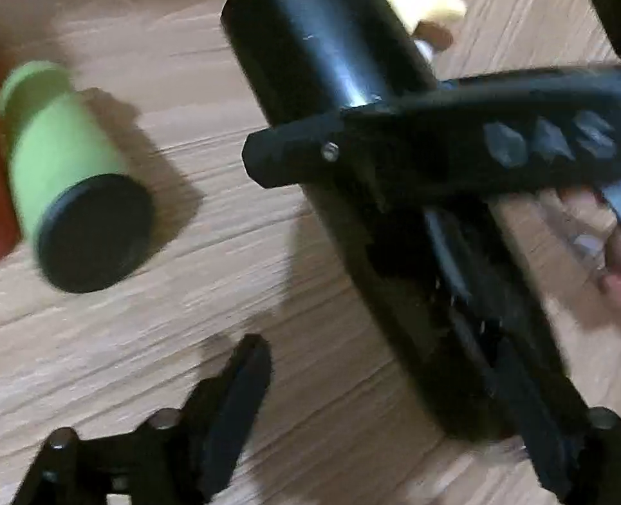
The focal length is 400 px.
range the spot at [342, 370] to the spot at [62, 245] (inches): 5.7
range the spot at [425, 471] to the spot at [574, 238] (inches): 10.0
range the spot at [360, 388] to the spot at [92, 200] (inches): 5.8
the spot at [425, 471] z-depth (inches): 6.1
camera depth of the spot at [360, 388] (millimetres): 180
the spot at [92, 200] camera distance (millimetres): 151
